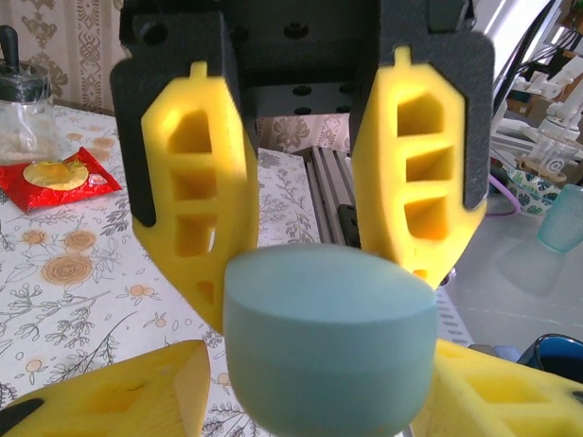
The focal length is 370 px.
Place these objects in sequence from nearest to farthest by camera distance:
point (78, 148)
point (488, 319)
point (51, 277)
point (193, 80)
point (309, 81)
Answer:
point (193, 80) → point (309, 81) → point (51, 277) → point (488, 319) → point (78, 148)

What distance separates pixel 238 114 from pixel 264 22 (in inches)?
0.99

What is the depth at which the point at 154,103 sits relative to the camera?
8.2cm

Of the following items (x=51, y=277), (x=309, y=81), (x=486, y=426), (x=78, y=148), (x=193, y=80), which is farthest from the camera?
(x=78, y=148)

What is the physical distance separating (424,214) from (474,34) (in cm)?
4.1

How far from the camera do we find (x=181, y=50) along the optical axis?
0.082 m

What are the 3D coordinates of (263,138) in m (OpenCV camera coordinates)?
(-0.052, -0.151, 0.700)

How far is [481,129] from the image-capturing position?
0.266 feet

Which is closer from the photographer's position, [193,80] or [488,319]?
[193,80]

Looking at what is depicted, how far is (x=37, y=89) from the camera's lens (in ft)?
1.288

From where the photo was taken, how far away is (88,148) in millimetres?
505

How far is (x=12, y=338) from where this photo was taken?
0.892 feet

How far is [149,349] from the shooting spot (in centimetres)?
29.1

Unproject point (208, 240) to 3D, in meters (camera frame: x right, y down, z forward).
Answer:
(-0.021, 0.006, 0.096)

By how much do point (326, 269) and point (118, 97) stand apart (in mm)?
59

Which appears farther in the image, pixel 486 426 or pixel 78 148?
pixel 78 148

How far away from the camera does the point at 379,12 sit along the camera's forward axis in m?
0.079

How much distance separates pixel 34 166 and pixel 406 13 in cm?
44.8

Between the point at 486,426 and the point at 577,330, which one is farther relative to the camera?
the point at 577,330

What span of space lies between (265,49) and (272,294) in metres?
0.071

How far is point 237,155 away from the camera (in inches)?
3.39

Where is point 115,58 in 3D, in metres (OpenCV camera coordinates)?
(-0.287, -0.263, 0.605)

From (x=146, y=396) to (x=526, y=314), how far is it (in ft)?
1.674
